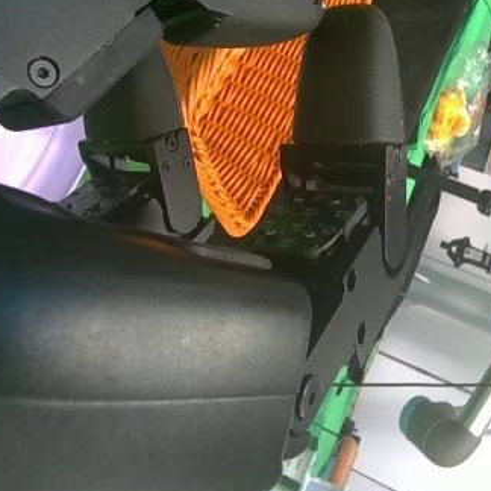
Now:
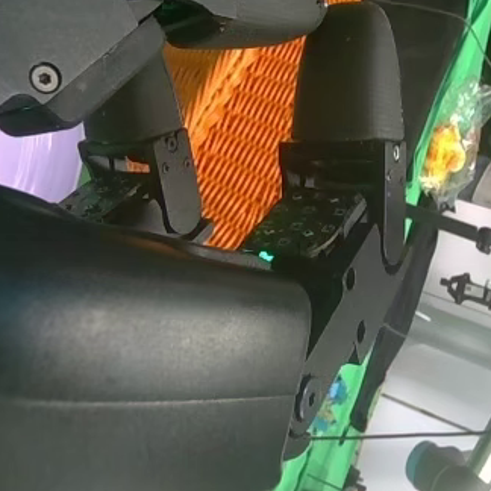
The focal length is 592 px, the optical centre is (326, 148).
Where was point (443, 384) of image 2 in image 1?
[438, 343]
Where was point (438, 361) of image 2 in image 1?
[435, 321]
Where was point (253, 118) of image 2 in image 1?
[267, 71]
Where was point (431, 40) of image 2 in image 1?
[441, 4]
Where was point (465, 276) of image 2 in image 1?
[465, 240]
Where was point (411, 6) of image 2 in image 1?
out of view
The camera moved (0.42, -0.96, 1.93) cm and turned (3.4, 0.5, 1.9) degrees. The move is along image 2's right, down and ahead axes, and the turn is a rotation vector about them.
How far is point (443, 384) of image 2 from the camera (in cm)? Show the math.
In image 1: (438, 343)
Lens distortion: small
Without the rotation = (438, 343) rotated by (-3.4, -0.5, -1.9) degrees = (442, 379)
Parallax in y = 379 − 384 = -5 px, too small to triangulate
Estimated depth ≈ 180.0 cm
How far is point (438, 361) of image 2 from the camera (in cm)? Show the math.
In image 1: (435, 321)
Lens distortion: small
Without the rotation = (435, 321) rotated by (-3.4, -0.5, -1.9) degrees = (438, 356)
Parallax in y = 356 − 361 = -5 px, too small to triangulate
Estimated depth ≈ 182.8 cm
